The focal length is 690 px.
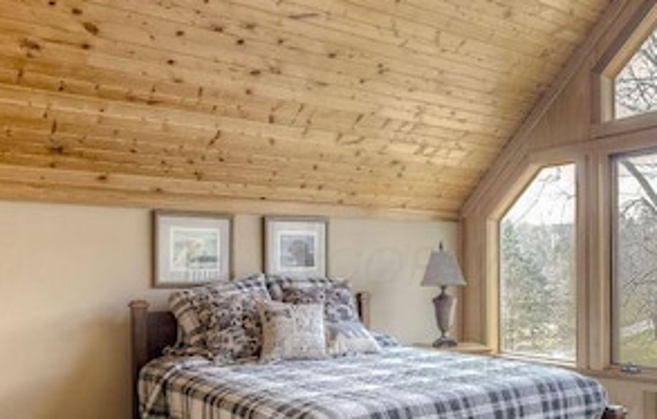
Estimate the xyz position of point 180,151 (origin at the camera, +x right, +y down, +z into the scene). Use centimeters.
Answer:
(-88, -35, 448)

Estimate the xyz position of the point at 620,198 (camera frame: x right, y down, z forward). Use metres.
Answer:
(2.11, -0.08, 4.75)

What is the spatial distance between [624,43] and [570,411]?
9.27 feet

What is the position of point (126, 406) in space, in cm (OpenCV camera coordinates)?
(-124, 125, 447)

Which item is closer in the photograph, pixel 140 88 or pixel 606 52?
pixel 140 88

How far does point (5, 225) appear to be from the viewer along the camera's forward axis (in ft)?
14.0

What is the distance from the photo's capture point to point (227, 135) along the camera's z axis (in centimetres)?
449

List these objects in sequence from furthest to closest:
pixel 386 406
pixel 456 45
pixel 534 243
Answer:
pixel 534 243 > pixel 456 45 > pixel 386 406

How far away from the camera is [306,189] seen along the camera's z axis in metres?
5.17

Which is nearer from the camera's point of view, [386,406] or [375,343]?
[386,406]

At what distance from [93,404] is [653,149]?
400 cm

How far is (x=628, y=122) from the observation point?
462 centimetres

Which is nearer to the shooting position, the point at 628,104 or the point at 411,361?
the point at 411,361

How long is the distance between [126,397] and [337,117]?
7.35 feet

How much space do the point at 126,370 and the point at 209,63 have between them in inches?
78.1

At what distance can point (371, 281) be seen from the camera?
5571 mm

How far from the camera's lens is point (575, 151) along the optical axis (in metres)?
4.98

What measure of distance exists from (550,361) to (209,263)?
8.87 ft

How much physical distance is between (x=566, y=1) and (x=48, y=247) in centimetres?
364

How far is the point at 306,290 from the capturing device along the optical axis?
469 centimetres

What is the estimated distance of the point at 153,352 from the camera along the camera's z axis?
4464mm

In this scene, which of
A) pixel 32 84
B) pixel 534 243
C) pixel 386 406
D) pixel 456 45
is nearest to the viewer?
pixel 386 406

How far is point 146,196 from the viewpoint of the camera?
4.64 metres
